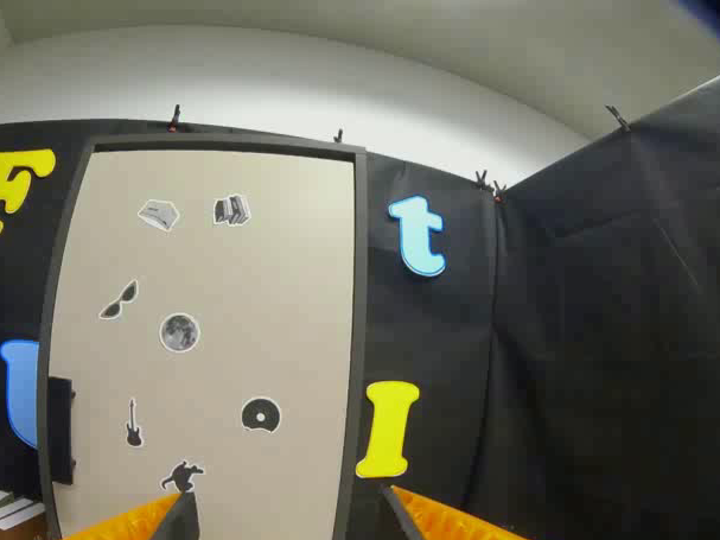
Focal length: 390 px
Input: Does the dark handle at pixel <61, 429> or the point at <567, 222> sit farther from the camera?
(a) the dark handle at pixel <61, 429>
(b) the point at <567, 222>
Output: (b)
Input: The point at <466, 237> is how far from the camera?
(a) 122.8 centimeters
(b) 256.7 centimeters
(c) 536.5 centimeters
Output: (a)
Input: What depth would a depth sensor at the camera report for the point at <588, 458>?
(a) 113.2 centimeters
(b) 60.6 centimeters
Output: (b)
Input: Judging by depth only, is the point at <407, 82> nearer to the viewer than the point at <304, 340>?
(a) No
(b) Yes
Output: (a)
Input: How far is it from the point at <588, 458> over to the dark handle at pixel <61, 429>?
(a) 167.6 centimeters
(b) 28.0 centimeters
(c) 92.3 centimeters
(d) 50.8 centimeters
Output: (c)
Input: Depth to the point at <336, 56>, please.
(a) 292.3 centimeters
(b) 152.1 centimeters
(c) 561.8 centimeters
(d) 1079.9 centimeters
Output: (b)
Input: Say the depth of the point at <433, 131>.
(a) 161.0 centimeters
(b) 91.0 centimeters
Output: (a)
